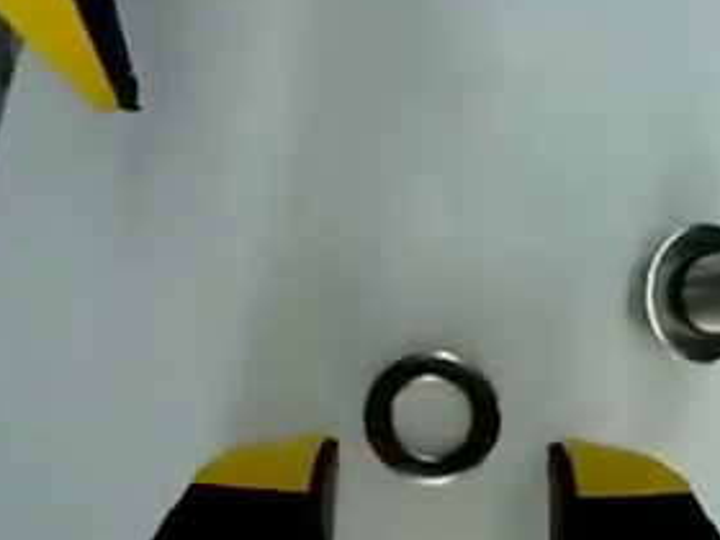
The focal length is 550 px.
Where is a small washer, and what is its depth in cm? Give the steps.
Pixel: (438, 363)
Edges: (366, 417), (500, 417)
Apparent size = 500 - 366 = 134 px
Actual size ≈ 3.4 cm
Distance = focal length · actual size / apparent size = 550 · 3.4 / 134 = 14.0 cm
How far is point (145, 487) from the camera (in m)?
0.13
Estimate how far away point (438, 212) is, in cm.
14.5
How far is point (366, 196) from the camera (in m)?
0.15
